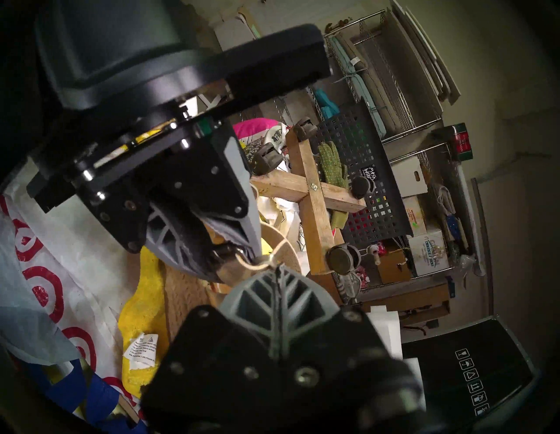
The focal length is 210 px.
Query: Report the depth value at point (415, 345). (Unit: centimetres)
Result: Its depth is about 111.0 centimetres.
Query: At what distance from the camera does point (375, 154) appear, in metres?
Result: That's 0.683 metres.
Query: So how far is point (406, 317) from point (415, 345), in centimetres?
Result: 165.7 centimetres
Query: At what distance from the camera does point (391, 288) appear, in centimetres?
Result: It's 238.0 centimetres away.
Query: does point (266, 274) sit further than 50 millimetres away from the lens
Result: Yes.
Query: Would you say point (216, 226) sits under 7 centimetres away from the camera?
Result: No.
